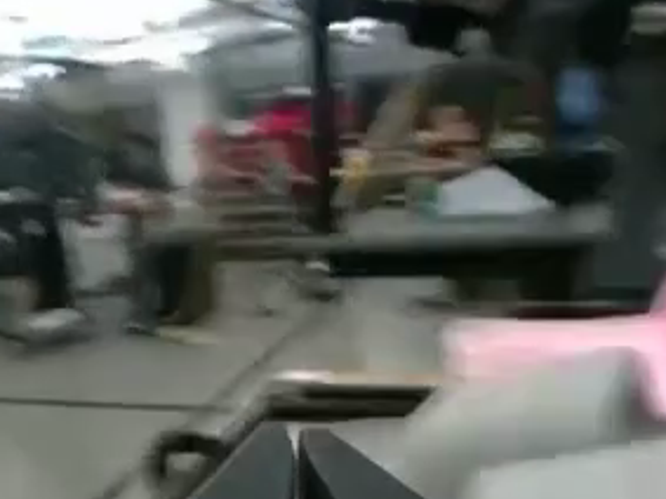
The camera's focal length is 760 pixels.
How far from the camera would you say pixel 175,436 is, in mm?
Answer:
Roughly 655 millimeters.
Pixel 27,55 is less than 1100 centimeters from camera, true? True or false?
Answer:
True.
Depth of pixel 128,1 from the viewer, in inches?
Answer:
Roughly 180.3 inches.
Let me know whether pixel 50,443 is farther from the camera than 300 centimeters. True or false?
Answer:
False.
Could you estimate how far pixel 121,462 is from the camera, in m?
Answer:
Roughly 2.404 meters.
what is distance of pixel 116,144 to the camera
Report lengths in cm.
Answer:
Roughly 455.5 centimeters.
